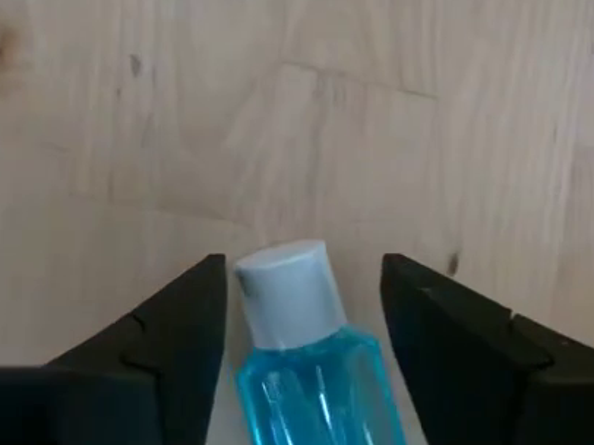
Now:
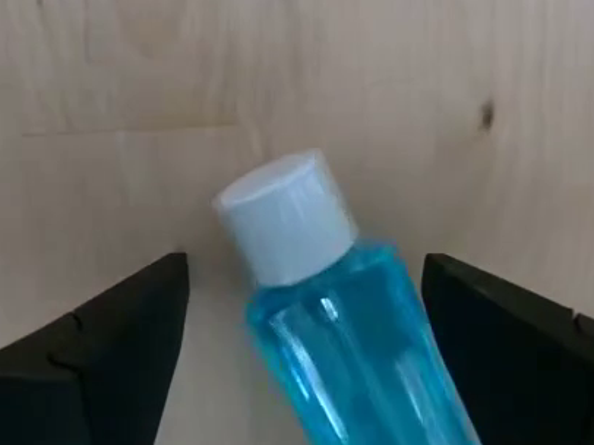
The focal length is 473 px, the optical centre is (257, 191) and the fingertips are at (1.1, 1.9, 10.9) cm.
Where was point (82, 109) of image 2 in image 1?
[126, 182]
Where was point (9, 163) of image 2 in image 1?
[52, 213]
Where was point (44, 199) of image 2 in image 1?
[73, 251]
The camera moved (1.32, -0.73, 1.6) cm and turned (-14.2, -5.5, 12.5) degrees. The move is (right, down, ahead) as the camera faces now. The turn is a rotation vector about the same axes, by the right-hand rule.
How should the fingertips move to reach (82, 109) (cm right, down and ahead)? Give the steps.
Match in image 1: (126, 182)
Lens distortion: small
Without the rotation = (126, 182) rotated by (14.2, 5.5, -12.5) degrees = (159, 89)
Disparity in x = 159 - 82 = 77 px
Pixels from centre = 159 - 257 = -98 px
Depth = (focal length · move right - pixels from centre · move ahead) / disparity = (473 · 1.32 - (-98) · 1.6) / 77 = (624.36 - (-156.8)) / 77 = 781.16 / 77 = 10.1 cm
Right of the camera = (x - centre x) · depth / focal length = (82 - 257) · 10.1 / 473 = -3.7 cm
Down from the camera = (y - centre y) · depth / focal length = (109 - 191) · 10.1 / 473 = -1.8 cm
From the fingertips = (right, down, depth) - fingertips = (-3.7, -1.8, 10.1) - (1.1, 1.9, 10.9) = (-4.8, -3.7, -0.8) cm
Between the fingers? no
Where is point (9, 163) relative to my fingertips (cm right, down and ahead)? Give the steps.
Match in image 1: (52, 213)
Lens distortion: small
Without the rotation = (52, 213) rotated by (14.2, 5.5, -12.5) degrees = (99, 135)
Disparity in x = 99 - 9 = 90 px
Pixels from centre = 99 - 257 = -158 px
Depth = (focal length · move right - pixels from centre · move ahead) / disparity = (473 · 1.32 - (-158) · 1.6) / 90 = (624.36 - (-252.8)) / 90 = 877.16 / 90 = 9.7 cm
Right of the camera = (x - centre x) · depth / focal length = (9 - 257) · 9.7 / 473 = -5.1 cm
Down from the camera = (y - centre y) · depth / focal length = (163 - 191) · 9.7 / 473 = -0.6 cm
From the fingertips = (right, down, depth) - fingertips = (-5.1, -0.6, 9.7) - (1.1, 1.9, 10.9) = (-6.2, -2.5, -1.2) cm
Between the fingers? no
